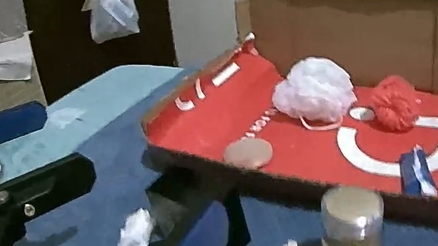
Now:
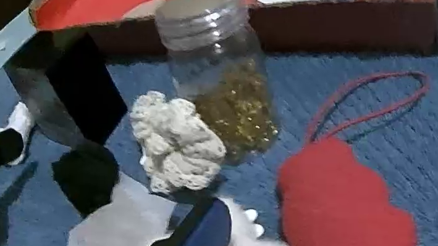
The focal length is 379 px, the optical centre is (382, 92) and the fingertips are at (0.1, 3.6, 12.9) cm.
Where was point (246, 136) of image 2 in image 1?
out of view
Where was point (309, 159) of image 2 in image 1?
out of view
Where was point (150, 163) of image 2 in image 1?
out of view
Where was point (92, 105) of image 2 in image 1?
[232, 239]
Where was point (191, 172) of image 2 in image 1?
out of view
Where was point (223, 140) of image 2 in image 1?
out of view
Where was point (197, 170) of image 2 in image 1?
out of view
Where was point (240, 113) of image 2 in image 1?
out of view
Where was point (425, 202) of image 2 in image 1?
out of view
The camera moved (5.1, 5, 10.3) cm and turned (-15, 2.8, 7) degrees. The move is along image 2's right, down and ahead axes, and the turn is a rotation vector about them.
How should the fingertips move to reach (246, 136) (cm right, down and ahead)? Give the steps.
Match in image 1: out of view, so can't triangulate
Depth ≈ 16.9 cm
Right of the camera ≈ -6.4 cm
Down from the camera ≈ 2.1 cm
Offset = (right, down, depth) − fingertips = (-6.4, 2.1, 16.9) − (0.1, 3.6, 12.9) = (-6.5, -1.5, 4.0) cm
Would closing now pinch that exact spot? no
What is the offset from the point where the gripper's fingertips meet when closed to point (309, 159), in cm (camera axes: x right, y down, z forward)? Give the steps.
Match in image 1: out of view, so can't triangulate
Depth ≈ 13.8 cm
Right of the camera = (x − centre x) × depth / focal length = (309 − 382) × 13.8 / 379 = -2.7 cm
Down from the camera = (y − centre y) × depth / focal length = (159 − 92) × 13.8 / 379 = 2.4 cm
Offset = (right, down, depth) − fingertips = (-2.7, 2.4, 13.8) − (0.1, 3.6, 12.9) = (-2.8, -1.2, 0.9) cm
Would closing now pinch that exact spot? maybe
